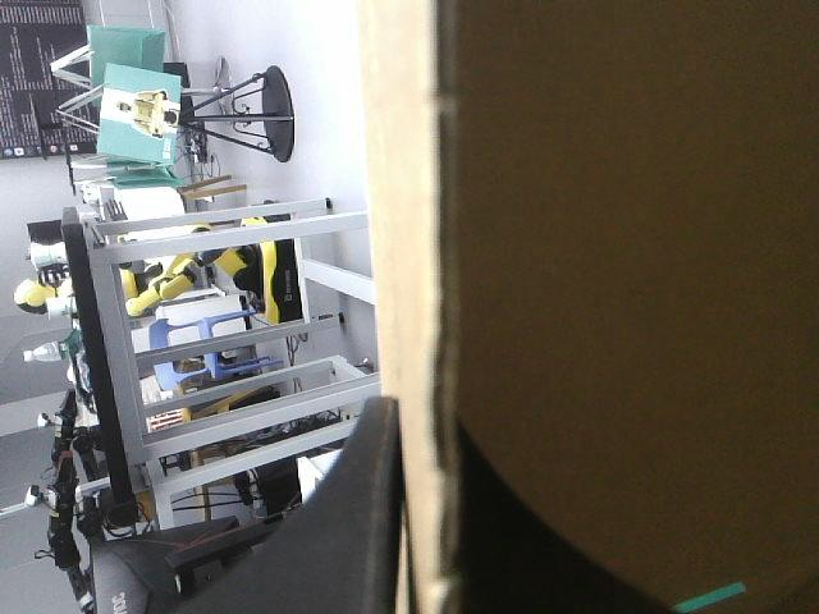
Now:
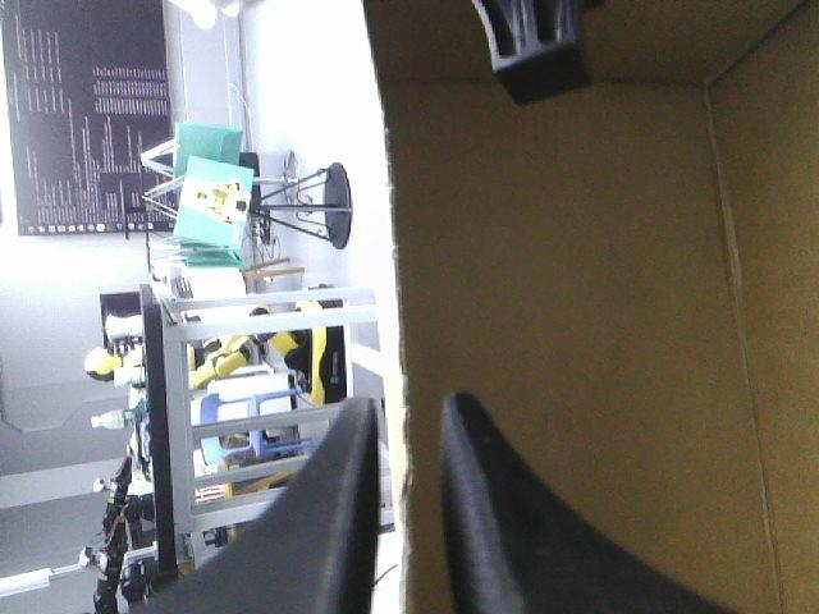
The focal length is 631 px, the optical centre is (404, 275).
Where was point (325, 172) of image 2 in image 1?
[262, 77]
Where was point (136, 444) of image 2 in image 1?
[74, 376]
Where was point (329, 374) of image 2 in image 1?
[282, 292]
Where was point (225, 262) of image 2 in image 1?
[159, 181]
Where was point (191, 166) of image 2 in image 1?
[109, 74]
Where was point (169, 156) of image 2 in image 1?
[84, 65]
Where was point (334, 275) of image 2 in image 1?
[280, 190]
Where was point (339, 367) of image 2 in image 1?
[292, 285]
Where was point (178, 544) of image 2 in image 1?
[133, 474]
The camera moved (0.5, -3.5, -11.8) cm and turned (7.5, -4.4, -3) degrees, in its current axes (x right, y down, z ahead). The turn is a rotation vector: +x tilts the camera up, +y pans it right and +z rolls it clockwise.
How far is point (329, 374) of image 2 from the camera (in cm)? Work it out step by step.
Match in image 1: (282, 292)
Lens distortion: small
With the camera's turn undone = (282, 292) rotated by (-7.5, 4.4, 3) degrees = (328, 370)
Parallax in y = 370 − 374 = -4 px, too small to triangulate
Estimated depth ≈ 322.4 cm
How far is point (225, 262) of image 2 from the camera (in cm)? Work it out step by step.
Match in image 1: (159, 181)
Lens distortion: small
With the camera's turn undone = (159, 181) rotated by (-7.5, 4.4, 3) degrees = (219, 255)
Parallax in y = 255 − 262 = -7 px, too small to triangulate
Estimated depth ≈ 339.3 cm
